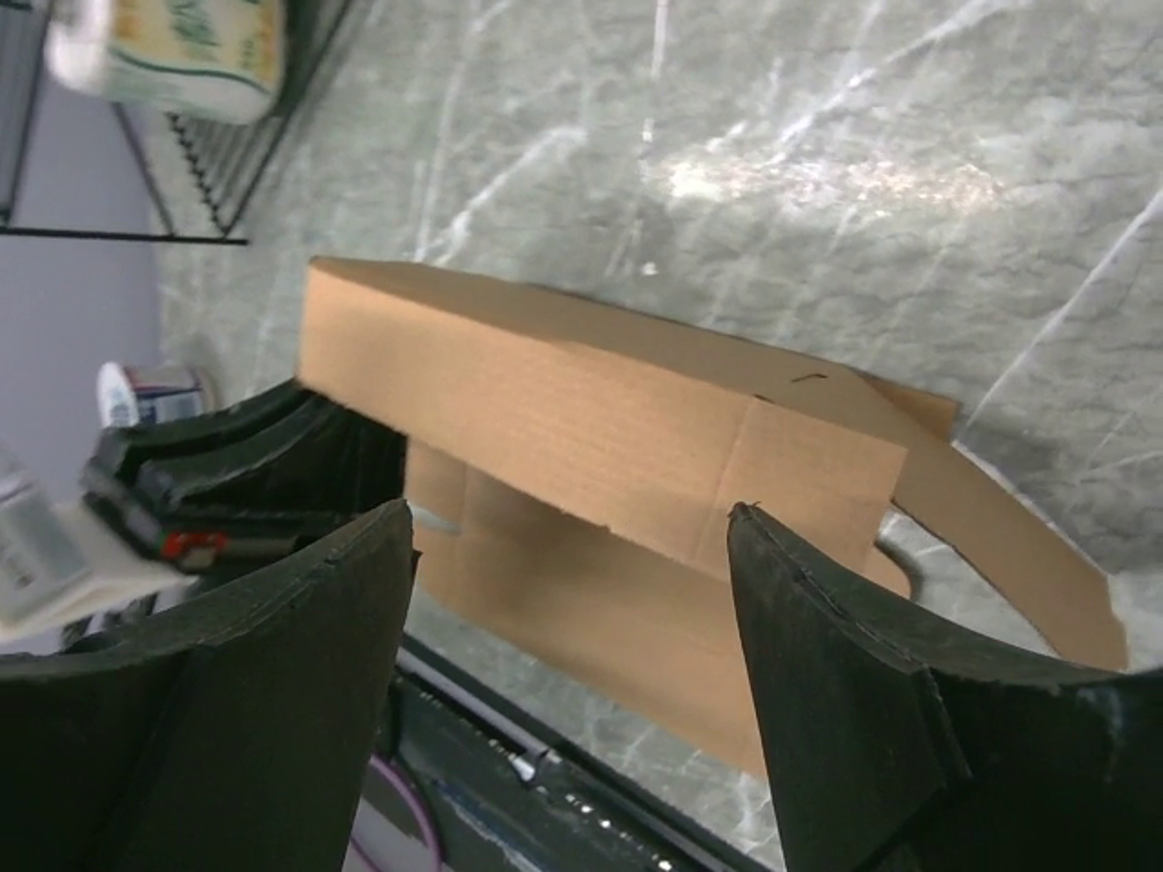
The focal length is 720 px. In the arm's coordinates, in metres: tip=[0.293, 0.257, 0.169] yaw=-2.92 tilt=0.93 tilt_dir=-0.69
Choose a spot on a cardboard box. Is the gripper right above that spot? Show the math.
Cardboard box: pixel (587, 435)
Going straight down, the gripper lands at: (691, 478)
Offset right in the picture ~ -0.031 m
Offset up in the picture ~ 0.008 m
Picture right, in the arm's axes = (cos(yaw), sin(yaw)) = (cos(-2.92), sin(-2.92)) = (-0.976, -0.220)
Picture up, in the arm's axes = (-sin(yaw), cos(yaw)) = (0.220, -0.976)
Move = offset right * picture right + offset up * picture up = -0.031 * (-0.976, -0.220) + 0.008 * (0.220, -0.976) = (0.032, -0.001) m
New position = tip + move = (0.293, 0.257) + (0.032, -0.001) = (0.325, 0.256) m
Distance to move = sqrt(0.032**2 + (-0.001)**2) = 0.032 m
Lined up (within 0.02 m)? 0.032 >= 0.02, so no
